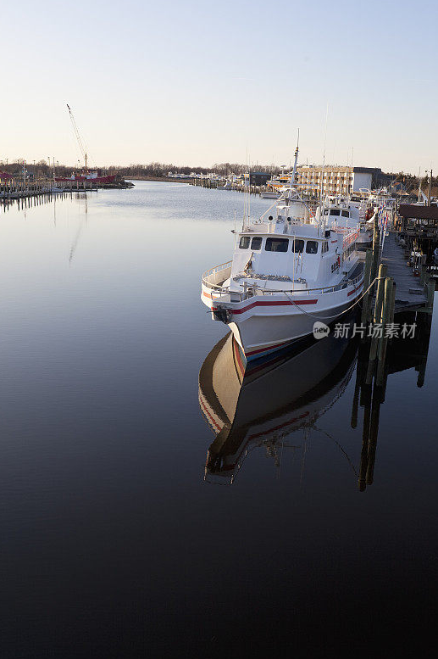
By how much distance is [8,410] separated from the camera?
19.2 metres

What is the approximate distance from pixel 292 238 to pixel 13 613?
797 inches

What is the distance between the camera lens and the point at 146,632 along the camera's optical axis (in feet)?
34.0

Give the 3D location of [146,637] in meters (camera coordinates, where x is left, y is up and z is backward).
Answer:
(1.31, -5.54, -10.24)

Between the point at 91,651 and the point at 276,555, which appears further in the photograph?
the point at 276,555

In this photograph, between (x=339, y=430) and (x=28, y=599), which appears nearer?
(x=28, y=599)

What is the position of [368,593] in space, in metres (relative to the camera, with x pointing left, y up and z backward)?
(-3.00, -5.27, -11.36)

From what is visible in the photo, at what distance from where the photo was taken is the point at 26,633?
10.3 metres

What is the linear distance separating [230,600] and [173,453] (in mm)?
6156

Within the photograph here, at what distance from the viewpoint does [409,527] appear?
13.6 metres

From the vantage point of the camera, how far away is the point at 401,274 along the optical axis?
38.7m

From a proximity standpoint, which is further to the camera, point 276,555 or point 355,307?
point 355,307

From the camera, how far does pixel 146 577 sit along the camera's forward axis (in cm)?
1159

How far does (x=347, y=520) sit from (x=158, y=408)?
8.21 m

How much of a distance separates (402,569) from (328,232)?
1940 centimetres

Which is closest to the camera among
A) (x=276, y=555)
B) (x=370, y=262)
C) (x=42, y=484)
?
(x=276, y=555)

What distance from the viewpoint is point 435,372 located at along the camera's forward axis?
25.3 meters

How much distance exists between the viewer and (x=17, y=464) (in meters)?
15.8

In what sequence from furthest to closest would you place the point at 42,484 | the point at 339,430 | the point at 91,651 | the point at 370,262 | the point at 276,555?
the point at 370,262 → the point at 339,430 → the point at 42,484 → the point at 276,555 → the point at 91,651

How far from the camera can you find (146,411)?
1951 centimetres

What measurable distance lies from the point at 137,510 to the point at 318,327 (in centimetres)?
1568

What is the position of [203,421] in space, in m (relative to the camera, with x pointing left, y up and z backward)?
(0.51, -3.10, -19.11)

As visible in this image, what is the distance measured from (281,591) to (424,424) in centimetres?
1021
